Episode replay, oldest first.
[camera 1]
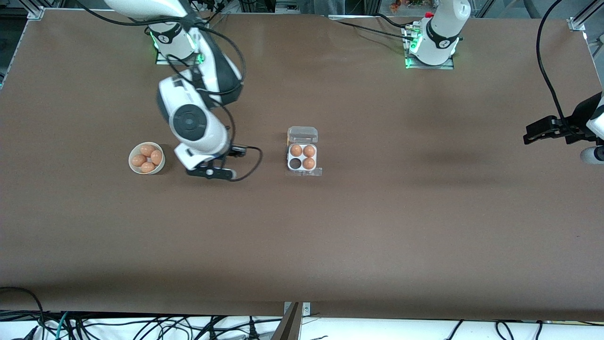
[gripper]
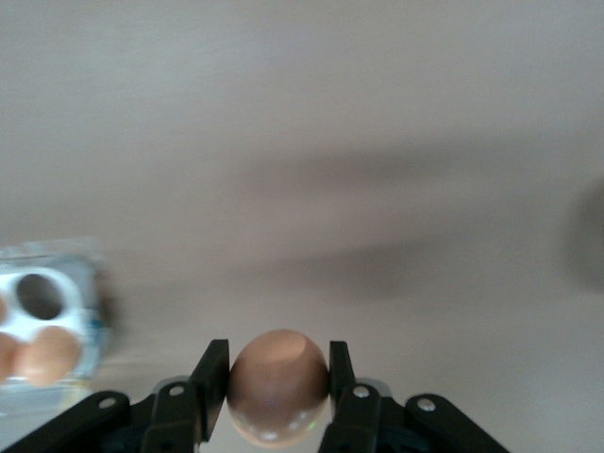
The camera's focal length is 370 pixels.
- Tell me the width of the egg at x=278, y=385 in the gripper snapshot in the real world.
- 0.04 m, roughly.
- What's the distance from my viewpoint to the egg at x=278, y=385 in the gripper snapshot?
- Looks like 0.13 m.
